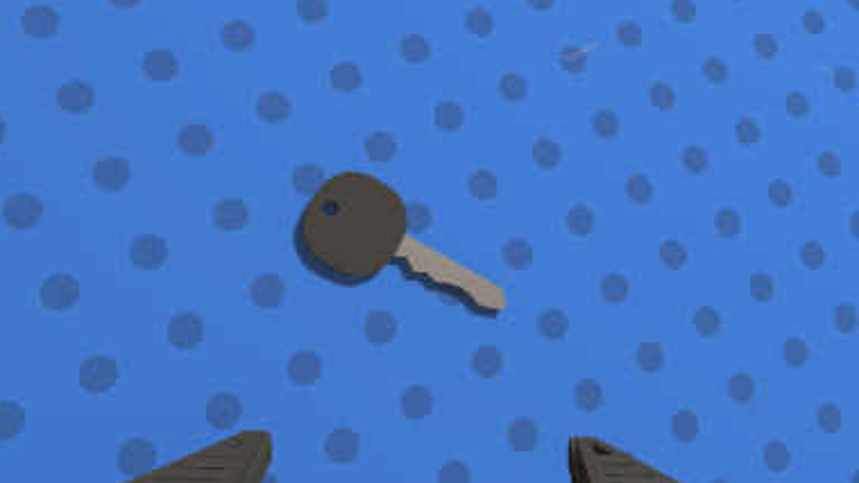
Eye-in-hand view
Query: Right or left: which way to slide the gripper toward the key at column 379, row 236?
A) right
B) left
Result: B
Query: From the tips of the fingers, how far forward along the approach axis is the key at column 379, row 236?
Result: 1.0 in.
